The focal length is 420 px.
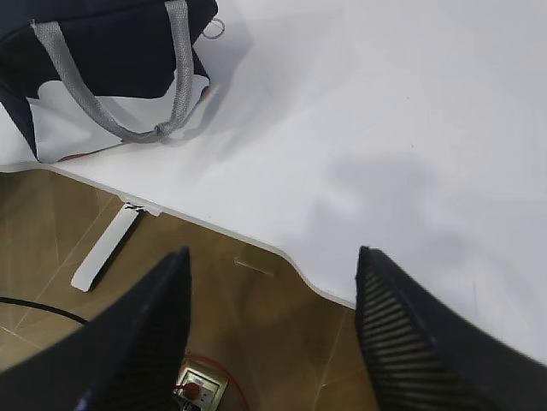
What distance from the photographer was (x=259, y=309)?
127.5 cm

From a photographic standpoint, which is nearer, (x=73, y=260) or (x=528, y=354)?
(x=528, y=354)

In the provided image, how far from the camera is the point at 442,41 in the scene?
0.570m

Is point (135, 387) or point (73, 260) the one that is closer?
point (135, 387)

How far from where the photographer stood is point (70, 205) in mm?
1499

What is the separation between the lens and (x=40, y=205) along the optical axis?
150.7 cm

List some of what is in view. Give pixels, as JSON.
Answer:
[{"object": "red cord", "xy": [196, 387]}]

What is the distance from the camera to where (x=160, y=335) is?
0.092m

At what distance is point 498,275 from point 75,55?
1.419 ft

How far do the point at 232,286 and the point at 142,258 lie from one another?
32.1cm

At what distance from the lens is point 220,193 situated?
0.466 metres

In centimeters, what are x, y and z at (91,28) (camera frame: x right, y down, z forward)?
(-15.8, -13.8, 36.3)

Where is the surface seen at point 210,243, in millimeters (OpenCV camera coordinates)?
(-218, 180, 1408)

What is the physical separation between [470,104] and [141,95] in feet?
1.243

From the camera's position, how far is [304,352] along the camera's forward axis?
120.0 centimetres

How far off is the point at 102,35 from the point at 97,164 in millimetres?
180

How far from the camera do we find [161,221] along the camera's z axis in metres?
1.466
